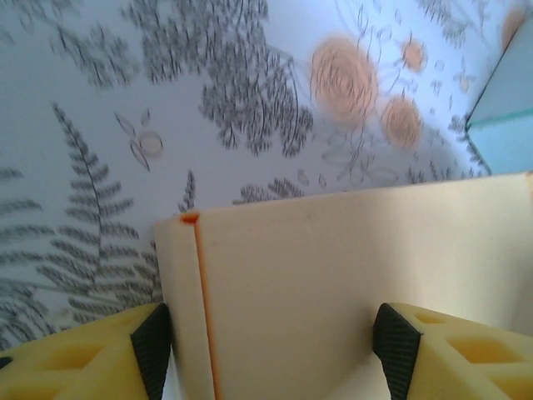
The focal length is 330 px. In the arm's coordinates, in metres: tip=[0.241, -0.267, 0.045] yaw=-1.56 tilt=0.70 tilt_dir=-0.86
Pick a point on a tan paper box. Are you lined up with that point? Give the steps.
Tan paper box: at (276, 287)
Going straight down, the gripper lands at: (275, 319)
Offset right in the image ≈ -0.006 m
Offset up in the image ≈ 0.013 m
Image right, in the arm's axes = (cos(yaw), sin(yaw)) = (cos(-1.56), sin(-1.56)) = (0.011, -1.000)
Image up, in the arm's axes = (-sin(yaw), cos(yaw)) = (1.000, 0.011)
Move = offset right × image right + offset up × image up = -0.006 × (0.011, -1.000) + 0.013 × (1.000, 0.011) = (0.013, 0.006) m
Target = tip + move = (0.241, -0.267) + (0.013, 0.006) = (0.254, -0.261) m
Distance to move = √(0.013² + 0.006²) = 0.014 m
Lined up (within 0.02 m)? 0.014 < 0.02, so yes
